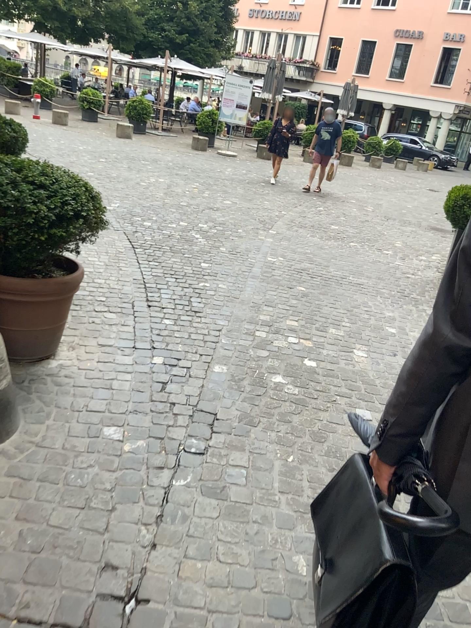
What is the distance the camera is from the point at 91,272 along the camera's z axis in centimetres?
427

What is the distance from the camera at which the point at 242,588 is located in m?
1.63

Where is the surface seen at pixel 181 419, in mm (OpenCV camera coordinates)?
(-250, 528, 2477)

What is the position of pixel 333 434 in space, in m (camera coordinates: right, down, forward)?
(0.48, 0.61, 2.54)

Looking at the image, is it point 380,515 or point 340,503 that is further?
point 340,503

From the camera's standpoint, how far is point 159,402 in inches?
102

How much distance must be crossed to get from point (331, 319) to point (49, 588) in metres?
3.00

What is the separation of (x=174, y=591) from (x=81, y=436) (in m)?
0.84

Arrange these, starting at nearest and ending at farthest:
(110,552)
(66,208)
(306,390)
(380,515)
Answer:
(380,515), (110,552), (66,208), (306,390)

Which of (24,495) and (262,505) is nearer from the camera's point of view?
(24,495)

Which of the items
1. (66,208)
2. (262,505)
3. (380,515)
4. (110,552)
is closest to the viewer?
(380,515)

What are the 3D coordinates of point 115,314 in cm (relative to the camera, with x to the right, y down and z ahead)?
(-80, 5, 353)

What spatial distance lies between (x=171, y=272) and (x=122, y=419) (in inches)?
93.5

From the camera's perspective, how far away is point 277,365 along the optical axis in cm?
318

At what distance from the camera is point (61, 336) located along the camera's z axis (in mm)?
3039

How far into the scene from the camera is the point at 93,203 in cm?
259

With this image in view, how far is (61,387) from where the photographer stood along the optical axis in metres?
2.53

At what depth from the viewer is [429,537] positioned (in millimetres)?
865

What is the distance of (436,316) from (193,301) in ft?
10.5

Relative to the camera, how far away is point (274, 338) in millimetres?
3580

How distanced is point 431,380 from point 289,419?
179 centimetres

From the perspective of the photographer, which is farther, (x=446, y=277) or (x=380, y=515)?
(x=380, y=515)

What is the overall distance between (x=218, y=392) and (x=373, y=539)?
1844 millimetres
